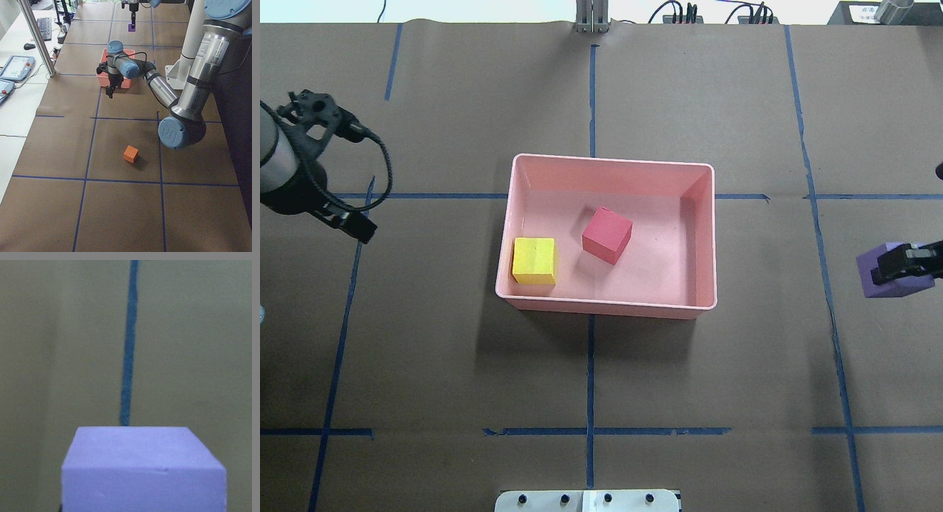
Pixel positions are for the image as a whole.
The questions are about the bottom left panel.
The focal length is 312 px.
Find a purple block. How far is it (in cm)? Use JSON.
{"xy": [143, 468], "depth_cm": 9.9}
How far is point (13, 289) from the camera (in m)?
0.326
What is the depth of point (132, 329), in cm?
30.4
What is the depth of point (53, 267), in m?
0.319
